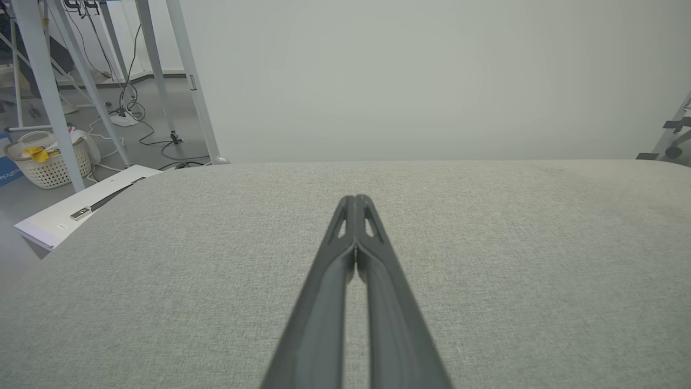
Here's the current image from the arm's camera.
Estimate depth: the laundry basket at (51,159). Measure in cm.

84.8 cm.

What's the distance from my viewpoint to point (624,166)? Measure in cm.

42.9 cm.

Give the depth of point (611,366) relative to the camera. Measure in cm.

17.0 cm.

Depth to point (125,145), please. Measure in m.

1.207 m.

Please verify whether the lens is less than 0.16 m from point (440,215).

No.

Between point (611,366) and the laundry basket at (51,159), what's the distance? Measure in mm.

1385 mm.

